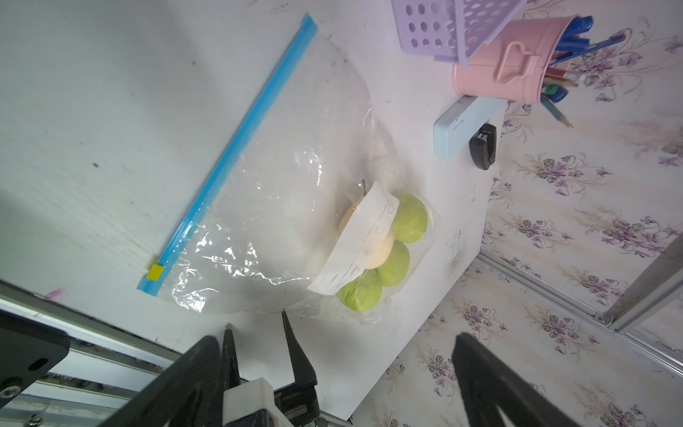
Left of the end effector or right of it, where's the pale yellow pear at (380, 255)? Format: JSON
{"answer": "right"}
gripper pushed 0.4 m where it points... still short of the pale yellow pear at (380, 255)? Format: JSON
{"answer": false}
